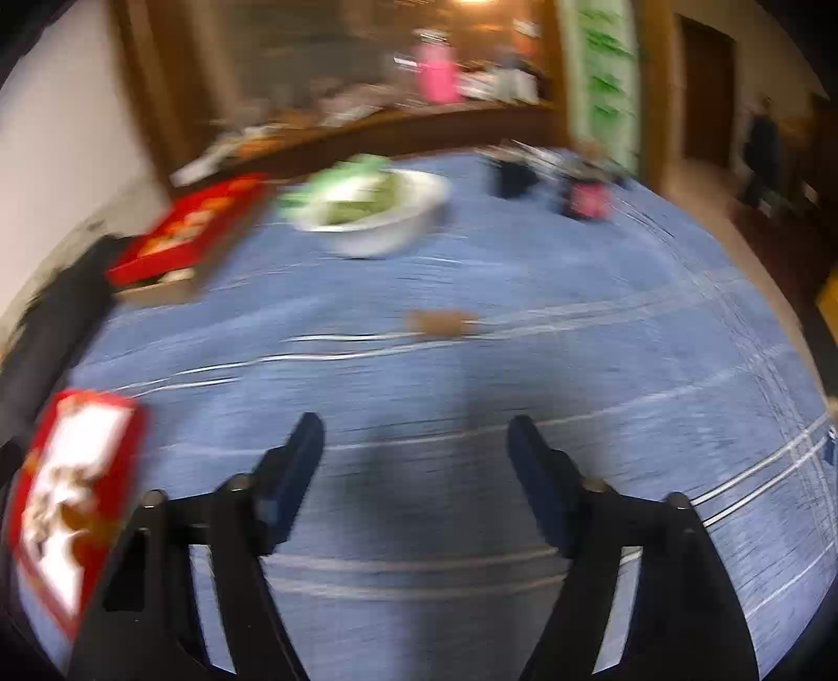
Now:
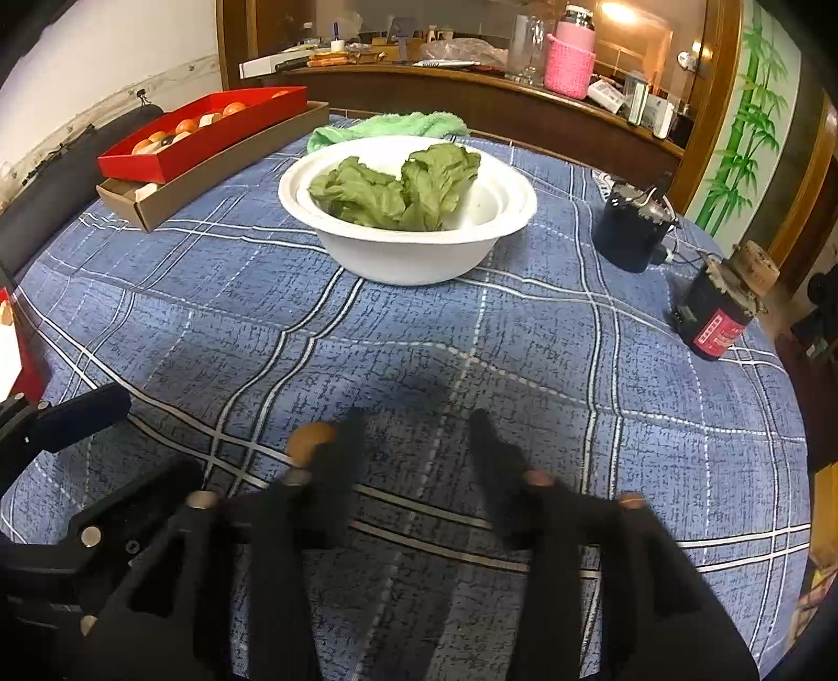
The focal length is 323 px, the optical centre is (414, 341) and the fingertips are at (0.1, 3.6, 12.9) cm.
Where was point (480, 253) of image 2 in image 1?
[429, 221]
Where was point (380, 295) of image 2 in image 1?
[380, 263]
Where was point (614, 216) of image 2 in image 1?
[501, 173]
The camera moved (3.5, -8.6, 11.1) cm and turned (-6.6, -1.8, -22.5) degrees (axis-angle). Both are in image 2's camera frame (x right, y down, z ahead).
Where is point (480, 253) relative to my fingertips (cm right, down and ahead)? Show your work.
Same point in image 1: (429, 221)
Lens distortion: too large to triangulate
Depth by eye ≈ 16.7 cm
Right of the camera ≈ 3.5 cm
Down from the camera ≈ -4.7 cm
From the fingertips = (right, down, depth) - fingertips = (3.5, -4.7, 16.7) - (0.1, 3.6, 12.9) = (3.4, -8.3, 3.8) cm
Between the fingers? no
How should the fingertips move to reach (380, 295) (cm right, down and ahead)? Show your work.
Same point in image 1: (380, 263)
Lens distortion: small
Without the rotation = (380, 263) rotated by (6.6, 1.8, 22.5) degrees = (430, 218)
Shift in y = 218 - 295 = -77 px
Pixels from centre = 218 - 341 = -123 px
Depth = (focal length · move down - pixels from centre · move ahead) / shift = (323 · (-8.6) - (-123) · 11.1) / (-77) = (-2777.8 - (-1365.3)) / (-77) = -1412.5 / (-77) = 18.3 cm
Right of the camera = (x - centre x) · depth / focal length = (380 - 414) · 18.3 / 323 = -1.9 cm
Down from the camera = (y - centre y) · depth / focal length = (295 - 341) · 18.3 / 323 = -2.6 cm
From the fingertips = (right, down, depth) - fingertips = (-1.9, -2.6, 18.3) - (0.1, 3.6, 12.9) = (-2.0, -6.2, 5.4) cm
Between the fingers? no
